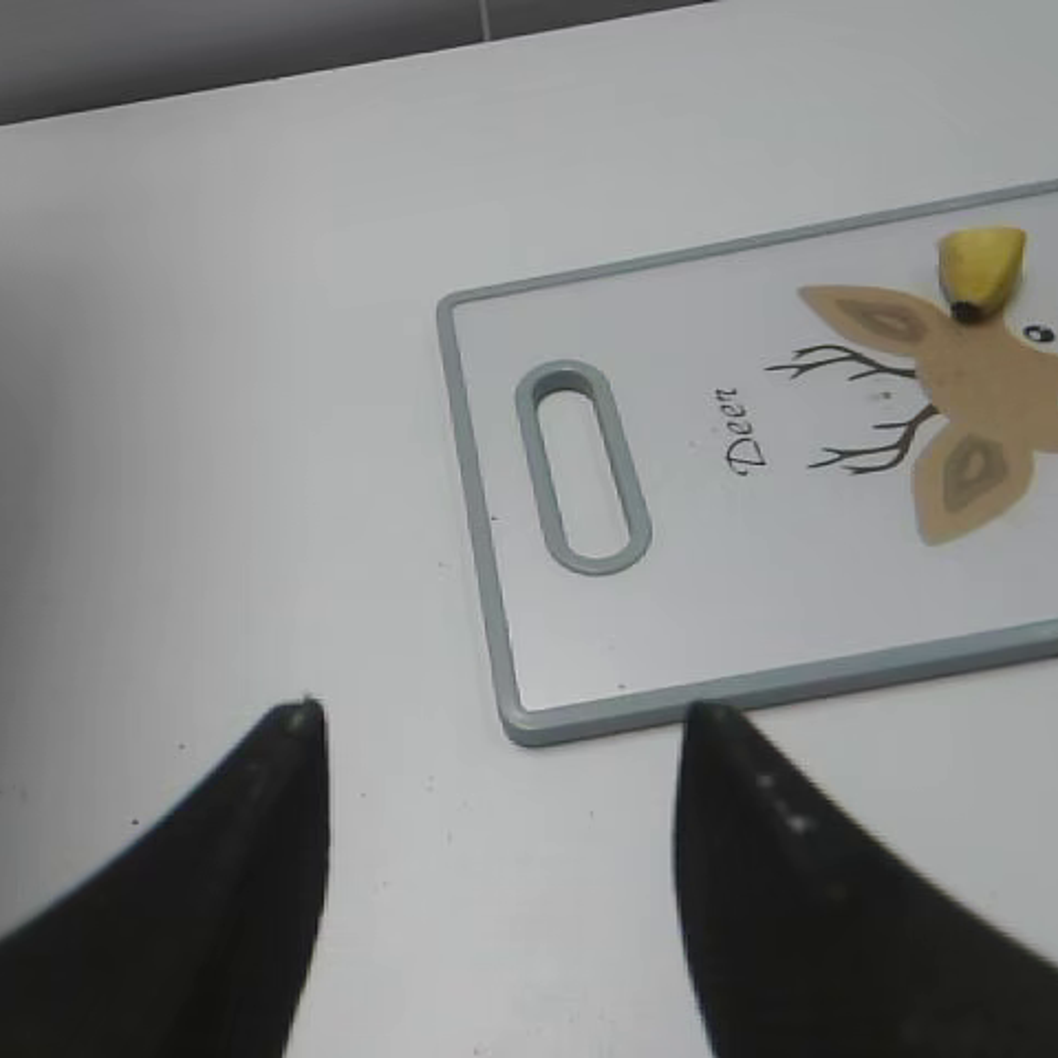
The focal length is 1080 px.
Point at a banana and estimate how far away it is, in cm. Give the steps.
Pixel: (981, 258)
Endpoints: (983, 228), (983, 318)
Size in the image = 318 - 228 = 90 px
True size: about 3.6 cm
Distance = focal length * true size / size in the image = 1080 * 3.6 / 90 = 43.2 cm
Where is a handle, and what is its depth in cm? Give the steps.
Pixel: (558, 375)
Endpoints: (532, 482), (630, 454)
Size in the image = sqrt((630 - 532)^2 + (482 - 454)^2) = 102 px
True size: about 4.0 cm
Distance = focal length * true size / size in the image = 1080 * 4.0 / 102 = 42.4 cm
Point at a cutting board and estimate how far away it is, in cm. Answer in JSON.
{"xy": [867, 490], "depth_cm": 40.1}
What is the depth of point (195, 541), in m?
0.43
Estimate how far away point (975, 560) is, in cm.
37.7
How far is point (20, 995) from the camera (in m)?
0.07
